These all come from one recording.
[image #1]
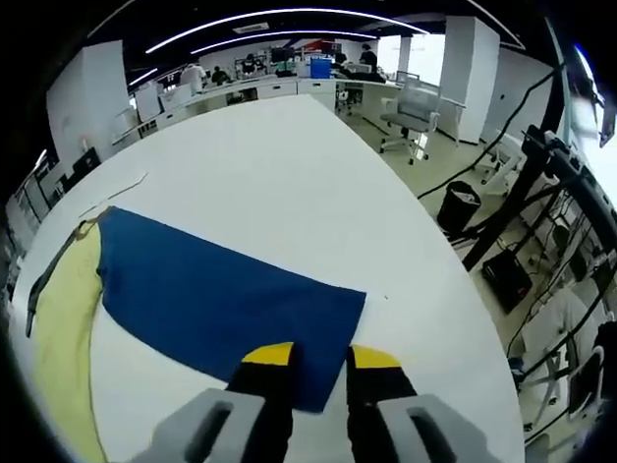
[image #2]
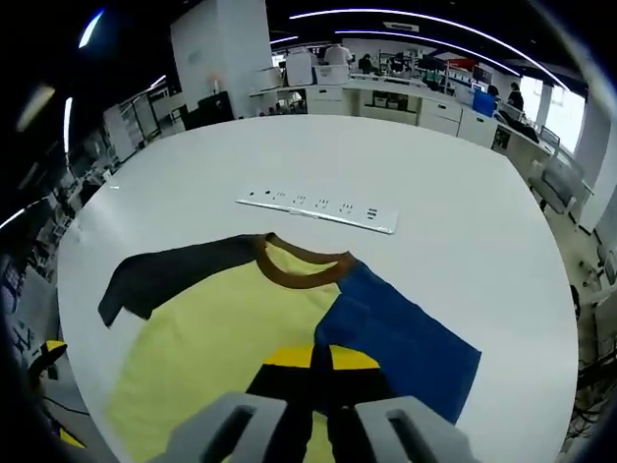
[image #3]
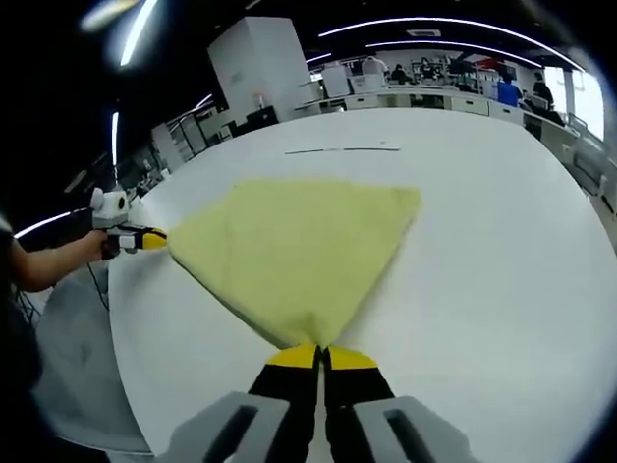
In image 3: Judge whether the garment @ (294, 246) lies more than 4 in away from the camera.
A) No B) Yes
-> B) Yes
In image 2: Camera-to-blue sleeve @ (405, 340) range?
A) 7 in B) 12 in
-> A) 7 in
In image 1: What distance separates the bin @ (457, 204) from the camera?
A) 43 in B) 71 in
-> A) 43 in
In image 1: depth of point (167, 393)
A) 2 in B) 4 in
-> B) 4 in
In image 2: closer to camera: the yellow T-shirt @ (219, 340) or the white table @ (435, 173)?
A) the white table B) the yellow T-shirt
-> B) the yellow T-shirt
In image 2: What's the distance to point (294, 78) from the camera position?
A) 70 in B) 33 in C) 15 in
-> A) 70 in
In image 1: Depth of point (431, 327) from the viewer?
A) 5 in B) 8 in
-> A) 5 in
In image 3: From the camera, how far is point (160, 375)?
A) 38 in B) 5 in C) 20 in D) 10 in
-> B) 5 in
